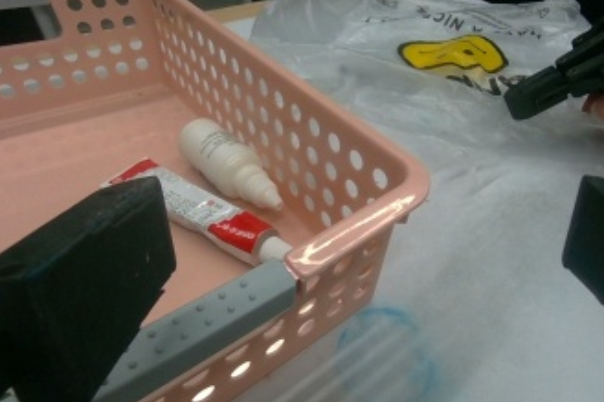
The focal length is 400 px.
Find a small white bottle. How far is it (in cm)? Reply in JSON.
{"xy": [226, 160], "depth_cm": 22.5}
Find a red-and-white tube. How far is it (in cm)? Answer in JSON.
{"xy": [235, 230], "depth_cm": 20.2}
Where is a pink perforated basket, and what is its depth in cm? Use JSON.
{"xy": [79, 101], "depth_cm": 29.6}
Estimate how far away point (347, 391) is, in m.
0.17
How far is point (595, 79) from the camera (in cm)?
27.0
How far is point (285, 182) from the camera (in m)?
0.23
